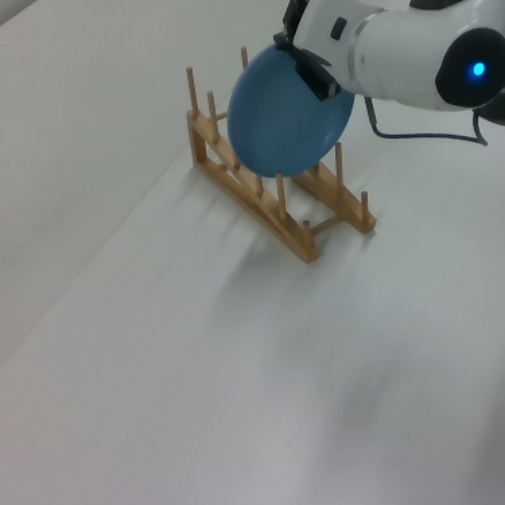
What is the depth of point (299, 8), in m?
0.91
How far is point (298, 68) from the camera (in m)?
0.96
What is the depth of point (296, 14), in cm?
92.3
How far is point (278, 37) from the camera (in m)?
0.98
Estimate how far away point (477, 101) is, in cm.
70.8
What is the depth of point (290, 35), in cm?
94.7
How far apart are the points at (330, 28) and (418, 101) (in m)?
0.12
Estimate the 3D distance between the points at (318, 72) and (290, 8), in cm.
9.5
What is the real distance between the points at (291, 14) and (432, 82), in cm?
27.6
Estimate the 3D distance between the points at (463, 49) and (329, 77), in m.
0.21
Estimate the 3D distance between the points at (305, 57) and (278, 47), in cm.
7.4
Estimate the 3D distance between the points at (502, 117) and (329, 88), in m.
0.21
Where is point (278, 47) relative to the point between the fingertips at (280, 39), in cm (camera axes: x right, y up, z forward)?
-0.3, -1.2, -1.1
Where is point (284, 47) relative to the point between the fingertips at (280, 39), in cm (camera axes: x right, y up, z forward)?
0.5, -1.4, -2.7
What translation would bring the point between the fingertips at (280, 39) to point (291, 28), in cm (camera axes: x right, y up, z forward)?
1.3, 0.3, -5.3
